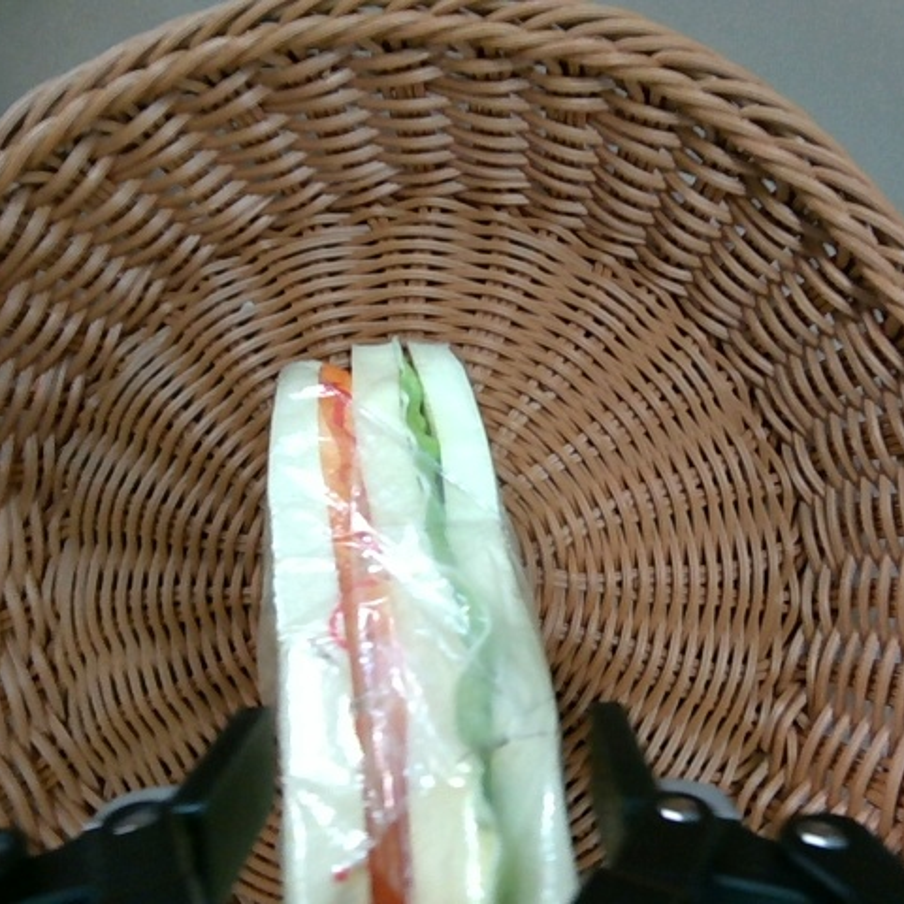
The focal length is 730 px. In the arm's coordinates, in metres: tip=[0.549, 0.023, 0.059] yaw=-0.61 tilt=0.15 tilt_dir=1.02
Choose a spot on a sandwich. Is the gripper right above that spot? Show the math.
Sandwich: pixel (407, 641)
Where the gripper would land: (424, 696)
Error right in the picture ≈ 0.000 m
Error up in the picture ≈ 0.019 m
Picture right, in the arm's axes = (cos(yaw), sin(yaw)) = (cos(-0.61), sin(-0.61)) = (0.820, -0.573)
Picture up, in the arm's axes = (-sin(yaw), cos(yaw)) = (0.573, 0.820)
Move = error right × picture right + error up × picture up = 0.000 × (0.820, -0.573) + 0.019 × (0.573, 0.820) = (0.011, 0.016) m
New position = tip + move = (0.549, 0.023) + (0.011, 0.016) = (0.560, 0.039) m
Distance to move = √(0.011² + 0.016²) = 0.019 m
Lined up (within 0.02 m)? 0.019 < 0.02, so yes
